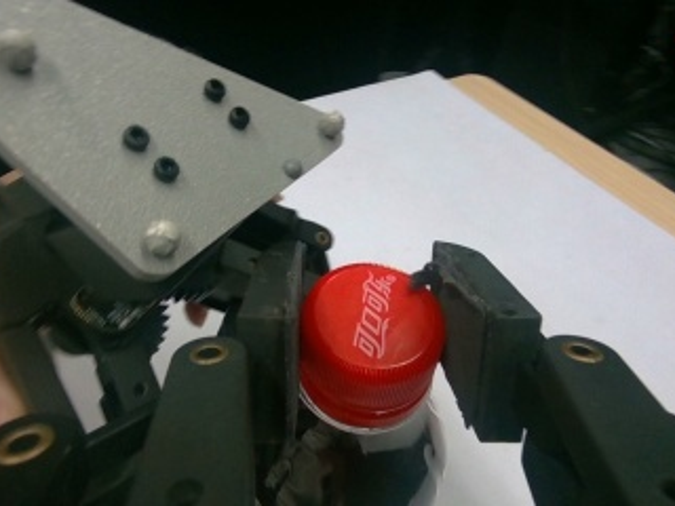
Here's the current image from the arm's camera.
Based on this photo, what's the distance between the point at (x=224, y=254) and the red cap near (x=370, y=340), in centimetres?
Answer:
5.2 cm
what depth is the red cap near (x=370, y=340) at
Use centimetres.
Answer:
10.2 cm
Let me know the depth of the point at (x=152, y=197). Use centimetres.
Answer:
6.7 cm
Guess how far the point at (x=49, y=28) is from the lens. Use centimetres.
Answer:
6.6 cm
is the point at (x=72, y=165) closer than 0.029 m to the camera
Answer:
no
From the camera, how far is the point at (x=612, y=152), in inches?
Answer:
63.1 in
